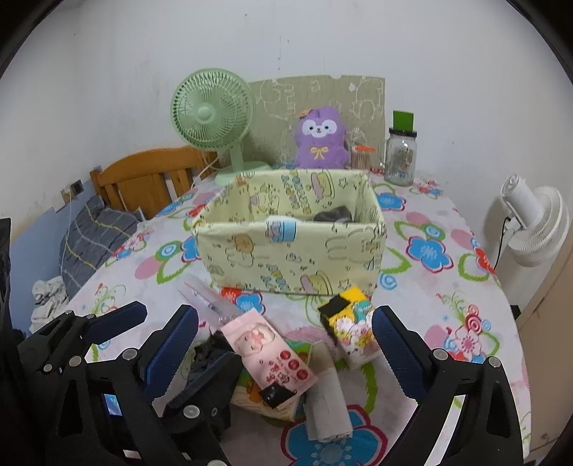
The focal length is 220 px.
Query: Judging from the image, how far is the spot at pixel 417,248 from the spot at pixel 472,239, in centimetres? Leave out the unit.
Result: 13.9
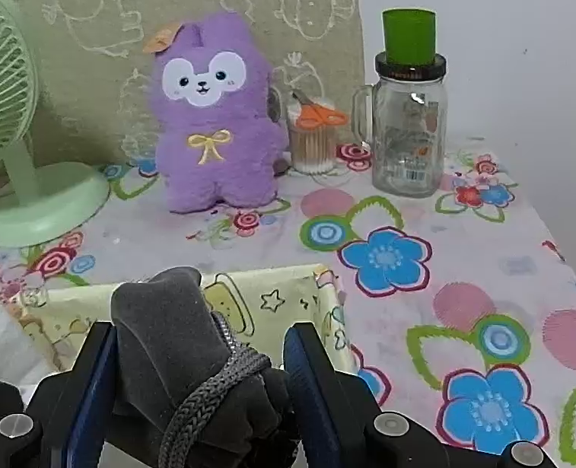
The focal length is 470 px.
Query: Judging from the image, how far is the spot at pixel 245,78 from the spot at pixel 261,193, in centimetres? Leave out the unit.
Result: 12.2
